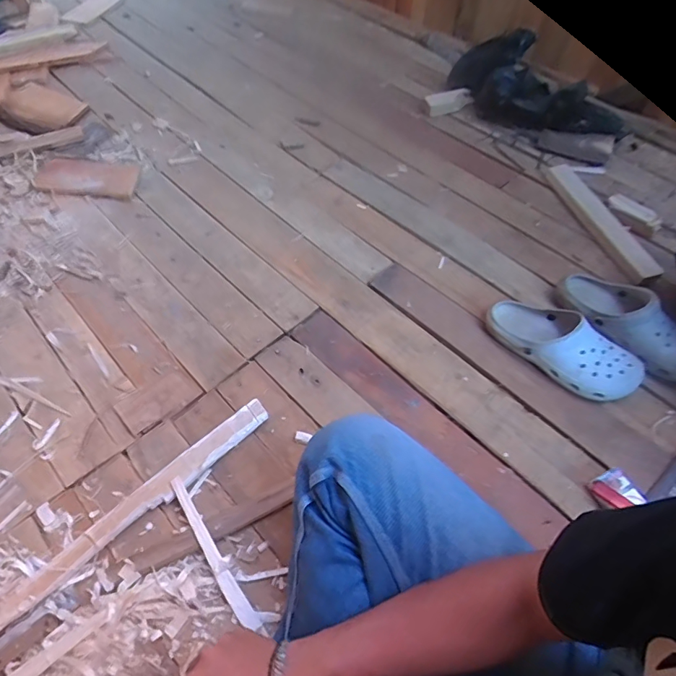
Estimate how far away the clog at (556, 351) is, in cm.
80.6
